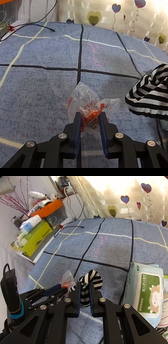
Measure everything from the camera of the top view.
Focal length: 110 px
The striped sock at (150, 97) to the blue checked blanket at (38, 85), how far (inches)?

7.1

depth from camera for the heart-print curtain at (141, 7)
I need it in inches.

15.9

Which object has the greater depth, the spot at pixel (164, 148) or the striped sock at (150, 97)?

spot at pixel (164, 148)

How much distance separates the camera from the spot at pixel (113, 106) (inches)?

5.2

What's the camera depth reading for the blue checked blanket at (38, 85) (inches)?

7.3

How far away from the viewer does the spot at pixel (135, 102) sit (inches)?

4.4

